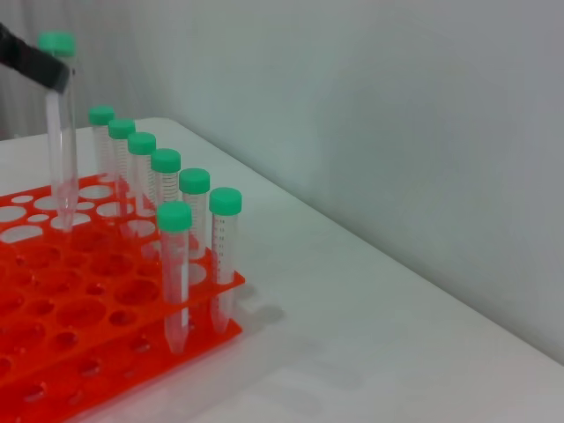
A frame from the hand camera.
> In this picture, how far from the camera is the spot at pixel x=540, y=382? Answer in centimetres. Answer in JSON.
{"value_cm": 37.7}
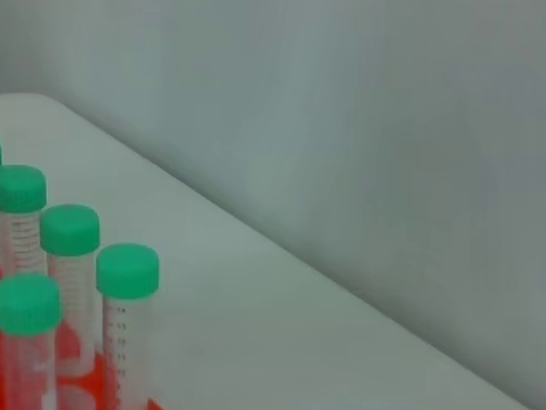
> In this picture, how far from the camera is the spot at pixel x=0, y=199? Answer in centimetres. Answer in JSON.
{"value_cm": 35.0}
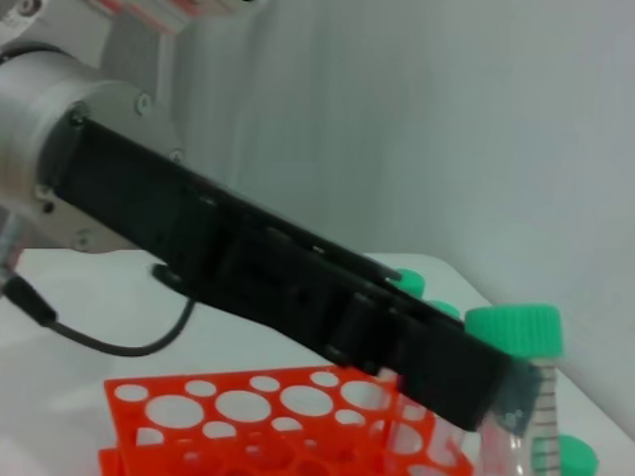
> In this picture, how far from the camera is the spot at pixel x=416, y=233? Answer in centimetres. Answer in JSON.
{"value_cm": 79.3}
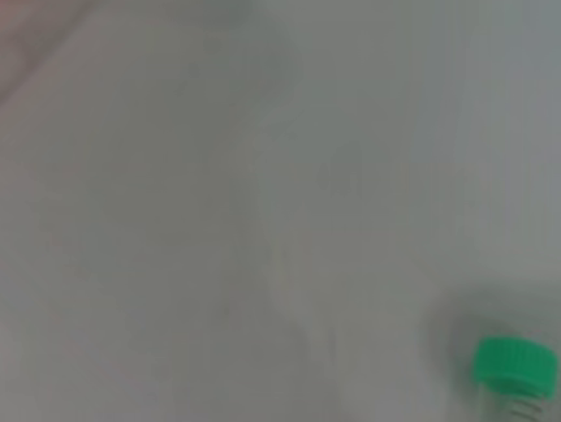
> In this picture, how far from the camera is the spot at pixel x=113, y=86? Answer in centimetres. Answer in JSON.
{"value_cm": 25.6}
